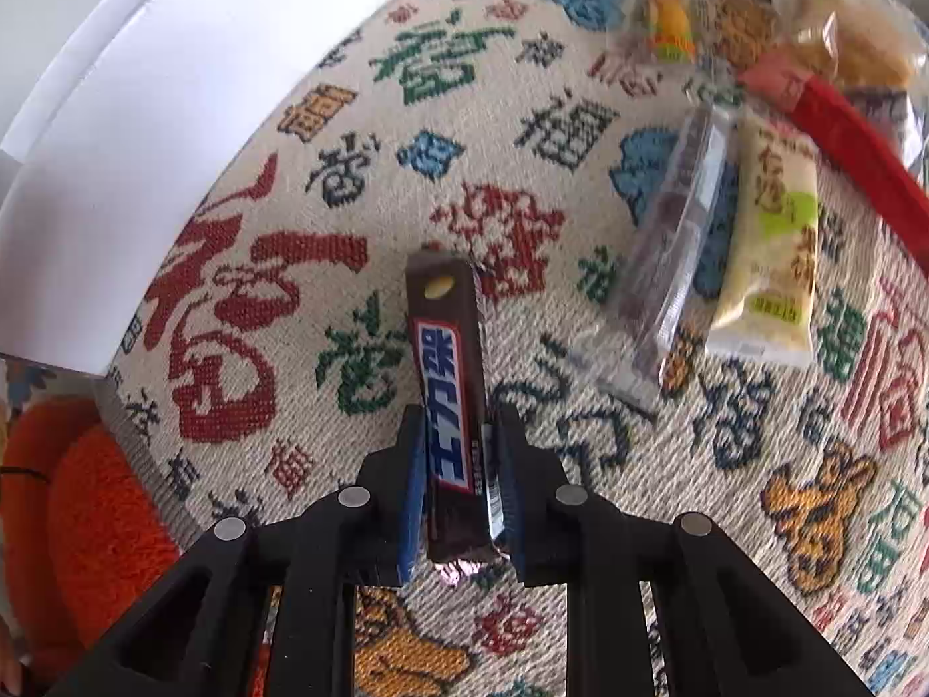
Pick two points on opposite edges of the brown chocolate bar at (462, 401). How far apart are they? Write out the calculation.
Physical span ≈ 1.7 cm
Endpoints: (424, 405), (485, 400)
Apparent span = √((485 − 424)² + (405 − 400)²) = 61 px
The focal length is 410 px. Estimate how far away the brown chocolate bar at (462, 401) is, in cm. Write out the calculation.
Distance = focal length × physical span ÷ apparent span = 410 × 1.7 ÷ 61 = 11.4 cm
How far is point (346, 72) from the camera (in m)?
0.184
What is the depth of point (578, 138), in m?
0.145
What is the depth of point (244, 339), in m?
0.155
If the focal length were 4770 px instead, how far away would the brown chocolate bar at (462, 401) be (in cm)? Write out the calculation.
Distance = focal length × physical span ÷ apparent span = 4770 × 1.7 ÷ 61 = 132.9 cm
